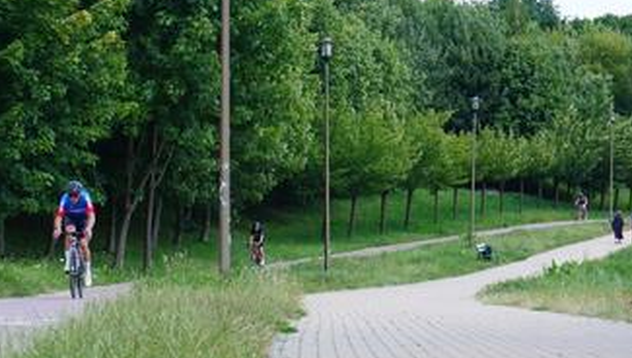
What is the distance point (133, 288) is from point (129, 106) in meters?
19.6

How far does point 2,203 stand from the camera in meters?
30.6

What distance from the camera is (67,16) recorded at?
30.7 metres

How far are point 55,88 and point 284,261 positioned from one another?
760 inches

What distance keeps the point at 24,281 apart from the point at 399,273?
1972 centimetres

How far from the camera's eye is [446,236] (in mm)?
67150

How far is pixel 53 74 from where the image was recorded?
99.5ft

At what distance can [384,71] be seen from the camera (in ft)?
241

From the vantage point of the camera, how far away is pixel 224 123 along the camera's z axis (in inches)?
831

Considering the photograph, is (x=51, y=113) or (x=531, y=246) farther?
(x=531, y=246)

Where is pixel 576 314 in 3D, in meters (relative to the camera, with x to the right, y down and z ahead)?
(4.03, 2.09, 18.07)

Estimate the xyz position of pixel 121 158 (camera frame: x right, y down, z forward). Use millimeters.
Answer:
(-6786, -707, 41521)

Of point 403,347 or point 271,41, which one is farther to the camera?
point 271,41

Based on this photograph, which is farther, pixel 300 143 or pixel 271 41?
pixel 300 143

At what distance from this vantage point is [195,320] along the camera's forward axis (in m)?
9.59

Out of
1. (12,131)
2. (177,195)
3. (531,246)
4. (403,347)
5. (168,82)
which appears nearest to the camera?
(403,347)

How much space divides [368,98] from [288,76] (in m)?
26.8

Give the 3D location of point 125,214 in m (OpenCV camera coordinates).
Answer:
(-6.20, 1.18, 38.63)

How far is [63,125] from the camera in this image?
31.5 meters

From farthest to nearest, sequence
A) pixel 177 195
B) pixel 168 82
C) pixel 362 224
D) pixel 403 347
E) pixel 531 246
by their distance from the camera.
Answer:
pixel 362 224, pixel 531 246, pixel 177 195, pixel 168 82, pixel 403 347

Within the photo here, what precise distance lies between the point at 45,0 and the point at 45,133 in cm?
335

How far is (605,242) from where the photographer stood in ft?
187

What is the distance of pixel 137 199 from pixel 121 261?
224cm
